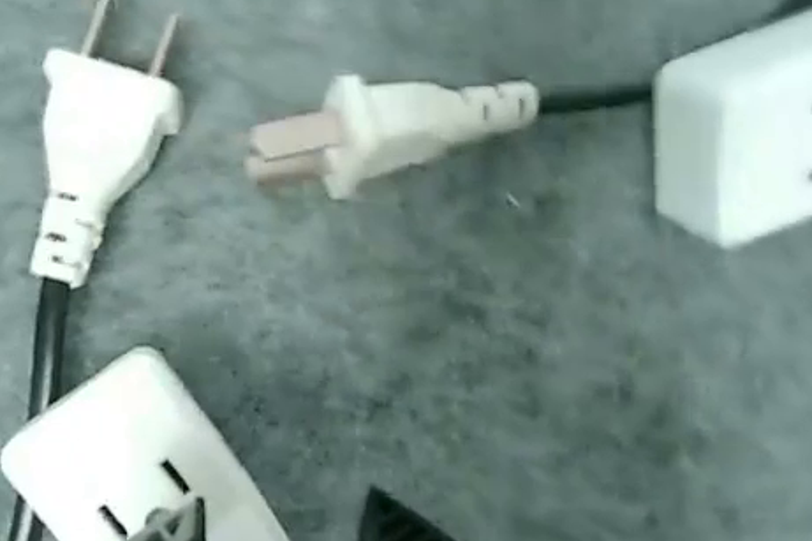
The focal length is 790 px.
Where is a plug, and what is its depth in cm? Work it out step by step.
Position in the image: (110, 117)
Opposite edges: (44, 136), (159, 144)
Apparent span = sqrt((159 - 44)**2 + (144 - 136)**2) = 115 px
Real span ~ 1.9 cm
Distance from the camera = focal length * real span / apparent span = 790 * 1.9 / 115 = 13.1 cm
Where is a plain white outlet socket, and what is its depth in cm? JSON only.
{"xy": [125, 448], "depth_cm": 12.5}
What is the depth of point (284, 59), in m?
0.15
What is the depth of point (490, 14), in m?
0.15
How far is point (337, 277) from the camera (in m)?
0.15
